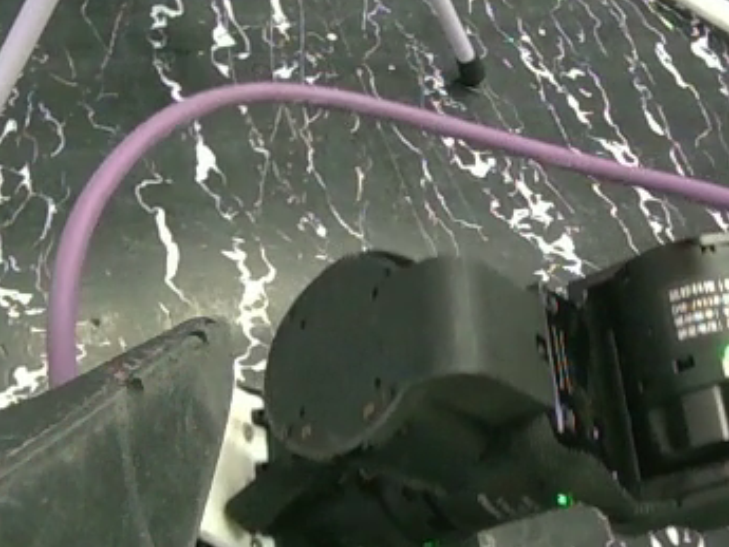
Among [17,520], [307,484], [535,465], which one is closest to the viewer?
[17,520]

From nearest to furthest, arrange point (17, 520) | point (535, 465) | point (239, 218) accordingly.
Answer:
1. point (17, 520)
2. point (535, 465)
3. point (239, 218)

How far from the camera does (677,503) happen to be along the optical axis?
0.823 feet

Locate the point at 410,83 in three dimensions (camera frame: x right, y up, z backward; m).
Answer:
(0.036, 0.142, -0.679)

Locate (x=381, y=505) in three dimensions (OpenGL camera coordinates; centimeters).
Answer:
(0.7, -7.6, -30.8)

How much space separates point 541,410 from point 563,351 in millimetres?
28

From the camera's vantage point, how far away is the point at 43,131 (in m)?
0.576

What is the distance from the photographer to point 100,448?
11.1 centimetres

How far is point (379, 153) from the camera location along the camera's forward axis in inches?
25.08

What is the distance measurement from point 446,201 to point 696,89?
299 mm

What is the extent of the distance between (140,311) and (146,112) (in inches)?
5.61

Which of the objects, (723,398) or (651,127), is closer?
(723,398)

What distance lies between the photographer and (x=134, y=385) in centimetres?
12.1

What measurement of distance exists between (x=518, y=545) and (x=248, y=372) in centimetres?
18.1

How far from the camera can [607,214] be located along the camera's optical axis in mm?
668

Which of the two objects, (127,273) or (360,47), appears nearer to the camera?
(127,273)

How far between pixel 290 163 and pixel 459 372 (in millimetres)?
406

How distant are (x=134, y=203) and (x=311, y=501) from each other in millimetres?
299

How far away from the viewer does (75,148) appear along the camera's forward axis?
1.889ft

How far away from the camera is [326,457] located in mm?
238

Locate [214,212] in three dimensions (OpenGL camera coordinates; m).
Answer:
(-0.088, 0.038, -0.578)

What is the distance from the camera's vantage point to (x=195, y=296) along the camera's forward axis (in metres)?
0.546

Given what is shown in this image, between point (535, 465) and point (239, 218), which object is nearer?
point (535, 465)
